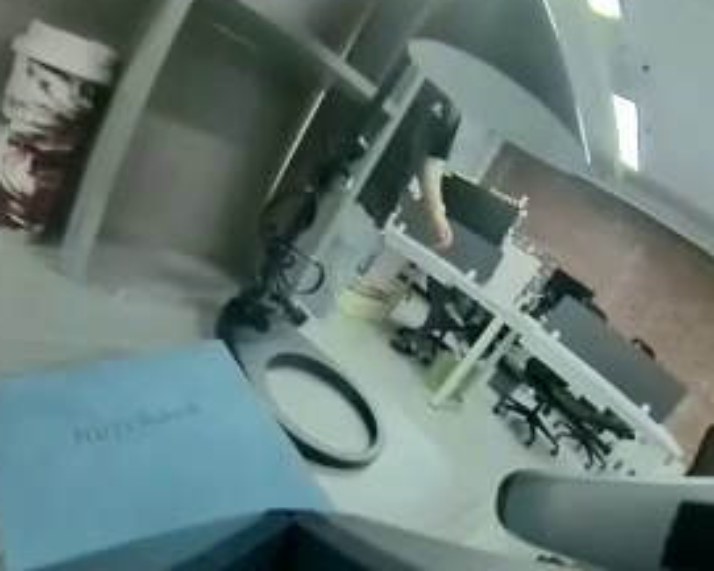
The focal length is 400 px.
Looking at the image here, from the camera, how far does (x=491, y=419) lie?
2868mm

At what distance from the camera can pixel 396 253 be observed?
119.72 inches

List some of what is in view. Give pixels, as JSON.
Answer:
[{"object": "notebook", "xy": [127, 448]}]

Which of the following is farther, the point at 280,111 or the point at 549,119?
the point at 280,111

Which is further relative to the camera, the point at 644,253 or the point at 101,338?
the point at 644,253

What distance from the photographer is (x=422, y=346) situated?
120.27 inches

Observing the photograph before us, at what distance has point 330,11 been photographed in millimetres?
446

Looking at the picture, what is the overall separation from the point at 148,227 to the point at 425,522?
1.445 ft

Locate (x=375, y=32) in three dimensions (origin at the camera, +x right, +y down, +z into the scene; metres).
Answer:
(0.030, -0.314, 0.460)

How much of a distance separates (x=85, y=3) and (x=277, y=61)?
8.70 inches

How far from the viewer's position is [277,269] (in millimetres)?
382

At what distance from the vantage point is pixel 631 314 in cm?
428.1

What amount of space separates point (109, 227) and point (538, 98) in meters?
0.444

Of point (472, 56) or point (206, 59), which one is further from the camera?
point (206, 59)

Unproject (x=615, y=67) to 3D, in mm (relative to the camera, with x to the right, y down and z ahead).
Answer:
(2221, -1857, 2984)

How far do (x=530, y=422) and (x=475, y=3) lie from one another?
338.2 cm

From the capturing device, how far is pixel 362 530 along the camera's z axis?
0.297 ft

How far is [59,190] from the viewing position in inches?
11.65
